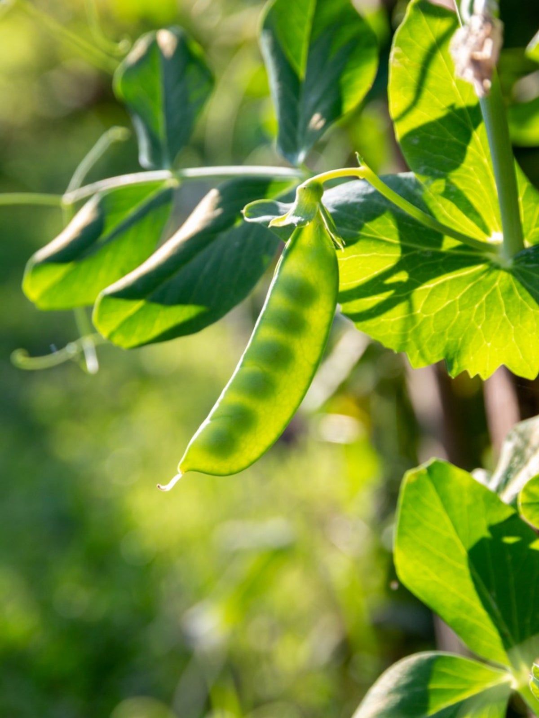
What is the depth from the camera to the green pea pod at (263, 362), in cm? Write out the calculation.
Edges: (310, 219), (167, 491)
Actual size across the line of sight: about 7.6 cm
Size in the image = sqrt((310 - 167)^2 + (491 - 219)^2) = 307 px
Focal length: about 2270 px
Distance from the camera = focal length * actual size / size in the image = 2270 * 7.6 / 307 = 56.2 cm
